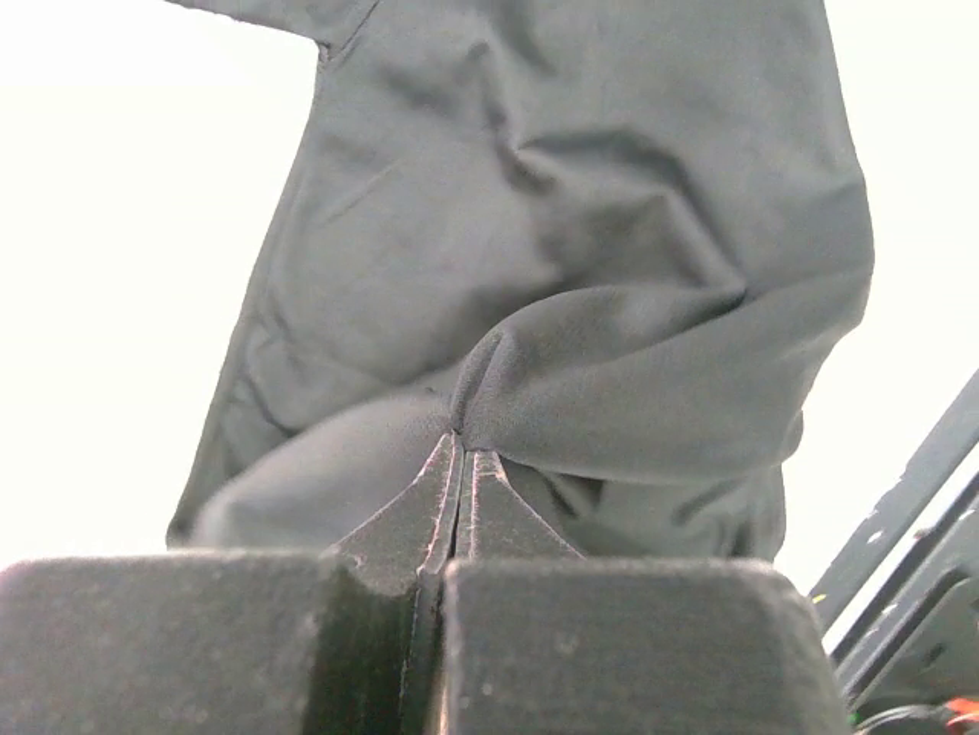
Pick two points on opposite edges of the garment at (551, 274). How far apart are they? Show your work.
Real size ~ 27.0 cm
Edges: (256, 270), (869, 280)
Size in the image = sqrt((869 - 256)**2 + (280 - 270)**2) = 613 px
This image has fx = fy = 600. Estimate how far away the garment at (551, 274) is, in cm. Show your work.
Distance from the camera = focal length * real size / size in the image = 600 * 27.0 / 613 = 26.4 cm
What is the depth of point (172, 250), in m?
0.281
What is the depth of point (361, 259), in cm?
27.3
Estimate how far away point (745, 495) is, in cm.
27.5
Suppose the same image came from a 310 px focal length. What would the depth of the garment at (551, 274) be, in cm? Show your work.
Distance from the camera = focal length * real size / size in the image = 310 * 27.0 / 613 = 13.7 cm
